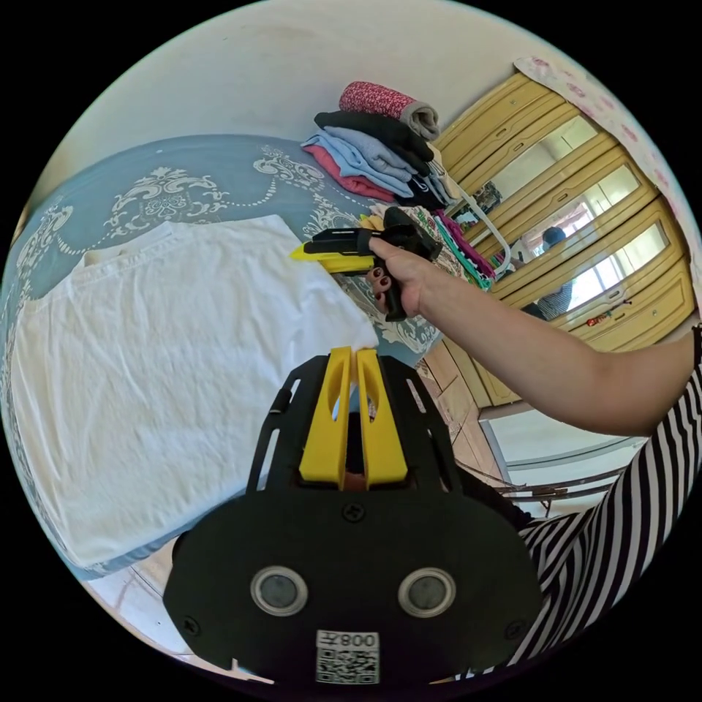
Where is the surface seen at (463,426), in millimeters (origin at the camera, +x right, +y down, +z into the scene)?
(897, 564, 1484)

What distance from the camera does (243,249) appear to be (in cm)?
29.7

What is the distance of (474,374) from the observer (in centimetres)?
156.6

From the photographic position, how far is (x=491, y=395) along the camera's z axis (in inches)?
58.72

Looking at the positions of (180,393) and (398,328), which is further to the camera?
(398,328)

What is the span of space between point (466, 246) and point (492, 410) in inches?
55.90

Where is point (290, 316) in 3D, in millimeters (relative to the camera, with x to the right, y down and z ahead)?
(-92, -59, 288)

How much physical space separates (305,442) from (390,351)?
0.344 metres

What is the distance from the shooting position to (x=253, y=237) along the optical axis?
0.316 metres

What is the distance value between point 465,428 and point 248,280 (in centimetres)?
177.8

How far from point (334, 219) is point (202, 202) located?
33.3 cm

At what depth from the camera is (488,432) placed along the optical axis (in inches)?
60.75

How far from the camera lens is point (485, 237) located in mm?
1021

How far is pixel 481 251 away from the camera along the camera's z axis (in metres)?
1.094

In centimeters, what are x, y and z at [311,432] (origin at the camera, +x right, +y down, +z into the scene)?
(-1.6, 2.8, 7.4)

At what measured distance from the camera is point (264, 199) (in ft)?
1.252

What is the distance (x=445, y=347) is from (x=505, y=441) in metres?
1.036

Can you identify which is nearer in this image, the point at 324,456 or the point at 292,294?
the point at 324,456

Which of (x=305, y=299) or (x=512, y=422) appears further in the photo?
(x=512, y=422)

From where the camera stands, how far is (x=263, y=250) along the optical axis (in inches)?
12.44

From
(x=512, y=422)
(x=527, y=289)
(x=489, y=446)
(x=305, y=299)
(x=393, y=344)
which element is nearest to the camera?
(x=305, y=299)

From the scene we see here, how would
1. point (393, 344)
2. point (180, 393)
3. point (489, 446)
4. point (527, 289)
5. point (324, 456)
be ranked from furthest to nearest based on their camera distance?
point (489, 446) → point (527, 289) → point (393, 344) → point (180, 393) → point (324, 456)

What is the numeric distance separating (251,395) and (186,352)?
101mm
